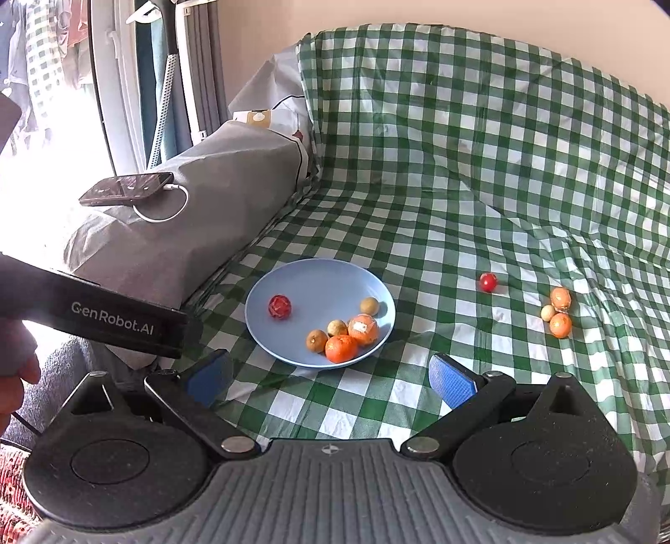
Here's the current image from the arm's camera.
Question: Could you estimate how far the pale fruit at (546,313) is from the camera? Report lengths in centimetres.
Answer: 40.7 cm.

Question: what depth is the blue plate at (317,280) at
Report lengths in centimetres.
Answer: 47.0 cm.

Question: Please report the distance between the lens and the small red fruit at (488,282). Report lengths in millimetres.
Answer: 458 mm.

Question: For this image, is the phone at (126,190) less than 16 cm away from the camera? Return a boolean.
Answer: False

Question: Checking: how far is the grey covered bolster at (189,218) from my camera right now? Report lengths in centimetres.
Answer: 39.3 cm.

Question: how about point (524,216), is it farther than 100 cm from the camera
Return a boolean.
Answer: False

